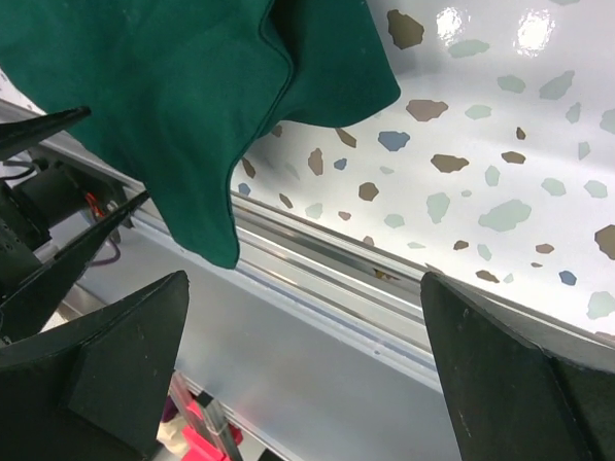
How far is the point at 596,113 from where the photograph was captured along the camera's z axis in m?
0.161

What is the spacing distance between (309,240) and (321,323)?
3.78 inches

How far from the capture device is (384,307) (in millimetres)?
316

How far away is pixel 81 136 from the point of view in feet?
0.922

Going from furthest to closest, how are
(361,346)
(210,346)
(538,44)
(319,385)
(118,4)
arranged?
(210,346) > (319,385) > (361,346) > (118,4) > (538,44)

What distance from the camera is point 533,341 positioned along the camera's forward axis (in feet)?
0.274

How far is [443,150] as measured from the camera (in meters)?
0.209

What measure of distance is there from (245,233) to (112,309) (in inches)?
10.27

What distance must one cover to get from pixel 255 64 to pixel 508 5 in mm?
102

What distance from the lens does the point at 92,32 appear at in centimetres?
21.3

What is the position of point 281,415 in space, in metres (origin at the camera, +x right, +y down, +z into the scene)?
(-0.039, 0.281, 0.612)

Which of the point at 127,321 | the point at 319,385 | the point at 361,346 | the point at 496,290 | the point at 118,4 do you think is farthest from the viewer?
the point at 319,385

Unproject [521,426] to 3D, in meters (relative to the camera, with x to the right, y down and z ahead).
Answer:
(0.043, 0.039, 0.080)

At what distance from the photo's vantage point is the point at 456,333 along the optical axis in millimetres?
115

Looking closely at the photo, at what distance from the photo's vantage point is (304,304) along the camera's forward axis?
376 millimetres

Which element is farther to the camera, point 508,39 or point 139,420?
point 508,39

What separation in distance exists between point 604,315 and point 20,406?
252mm

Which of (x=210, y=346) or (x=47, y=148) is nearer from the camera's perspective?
(x=47, y=148)

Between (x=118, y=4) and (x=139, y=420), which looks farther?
(x=118, y=4)

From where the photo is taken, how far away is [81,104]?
25.8 centimetres

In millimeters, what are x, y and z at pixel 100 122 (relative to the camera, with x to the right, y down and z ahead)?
(-131, -68, 255)

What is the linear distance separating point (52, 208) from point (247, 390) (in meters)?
0.383

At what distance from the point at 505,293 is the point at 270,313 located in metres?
0.249
